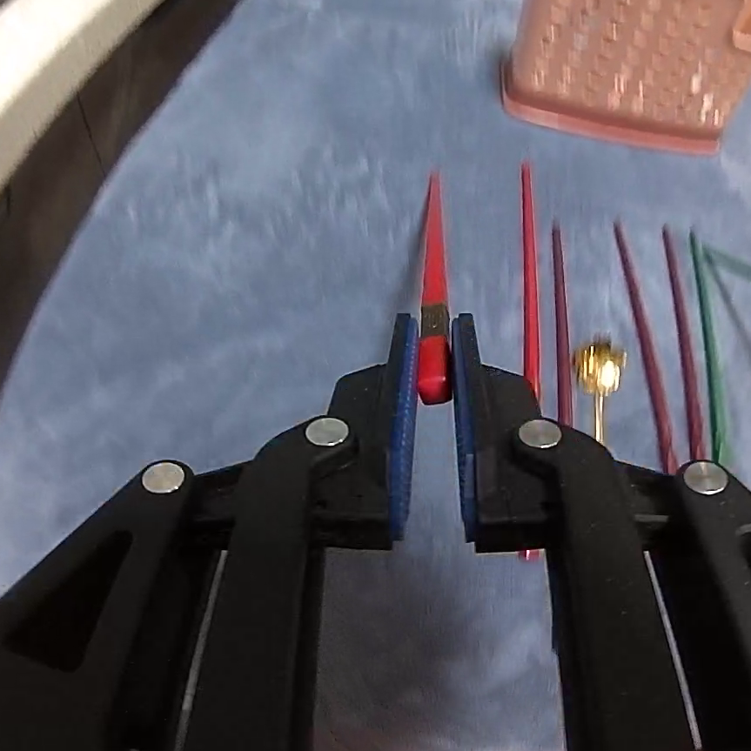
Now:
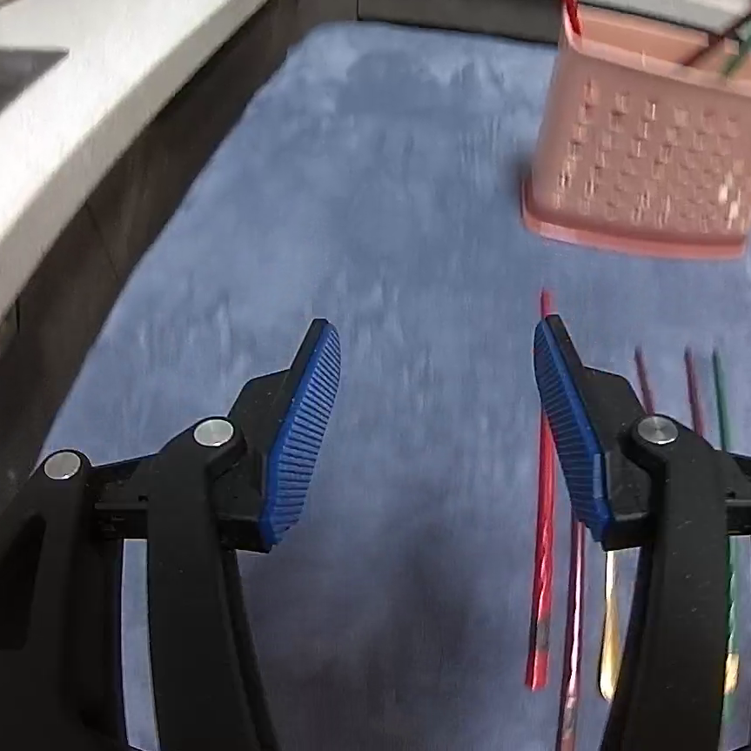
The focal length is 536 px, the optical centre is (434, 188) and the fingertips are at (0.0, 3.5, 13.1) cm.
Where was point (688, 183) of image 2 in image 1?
[662, 70]
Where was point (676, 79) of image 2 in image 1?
out of view
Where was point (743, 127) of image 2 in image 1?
[714, 17]
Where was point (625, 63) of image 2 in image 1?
out of view
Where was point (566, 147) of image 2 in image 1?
[544, 29]
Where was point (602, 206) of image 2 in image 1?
[580, 89]
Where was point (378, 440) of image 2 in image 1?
[365, 296]
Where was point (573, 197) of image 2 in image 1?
[552, 80]
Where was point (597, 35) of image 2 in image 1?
out of view
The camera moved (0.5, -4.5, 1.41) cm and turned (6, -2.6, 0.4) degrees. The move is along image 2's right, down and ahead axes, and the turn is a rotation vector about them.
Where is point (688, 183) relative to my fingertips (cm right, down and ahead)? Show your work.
In image 1: (662, 70)
Lens distortion: too large to triangulate
Depth ≈ 32.8 cm
Right of the camera ≈ 16.9 cm
Down from the camera ≈ -0.4 cm
From the fingertips = (right, down, depth) - fingertips = (16.9, -0.4, 32.8) - (0.0, 3.5, 13.1) = (16.9, -3.9, 19.7) cm
Between the fingers? no
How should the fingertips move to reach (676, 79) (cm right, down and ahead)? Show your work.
In image 1: out of view, so can't triangulate
Depth ≈ 27.7 cm
Right of the camera ≈ 13.7 cm
Down from the camera ≈ -6.2 cm
From the fingertips = (right, down, depth) - fingertips = (13.7, -6.2, 27.7) - (0.0, 3.5, 13.1) = (13.7, -9.7, 14.6) cm
Between the fingers? no
